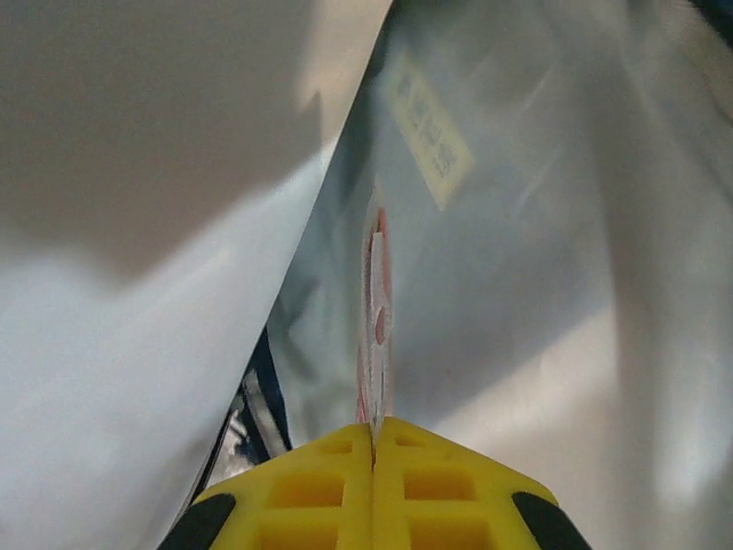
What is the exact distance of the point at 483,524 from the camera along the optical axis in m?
0.058

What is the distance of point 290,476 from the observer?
7.1 cm

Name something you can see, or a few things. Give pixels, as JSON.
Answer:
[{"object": "packet", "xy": [377, 311]}]

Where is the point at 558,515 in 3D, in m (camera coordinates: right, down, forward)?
(0.025, 0.031, 0.058)

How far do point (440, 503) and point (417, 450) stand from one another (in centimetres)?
1.6

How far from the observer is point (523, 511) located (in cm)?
5.9

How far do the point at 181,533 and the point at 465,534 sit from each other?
3.7cm

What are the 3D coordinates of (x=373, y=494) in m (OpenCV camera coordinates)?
(0.001, 0.031, 0.064)

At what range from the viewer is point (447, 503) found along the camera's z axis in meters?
0.061

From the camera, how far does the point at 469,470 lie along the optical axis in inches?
2.77

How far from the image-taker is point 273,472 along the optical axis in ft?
0.231

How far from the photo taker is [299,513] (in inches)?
2.35

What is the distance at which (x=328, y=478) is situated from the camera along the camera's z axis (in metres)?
0.071
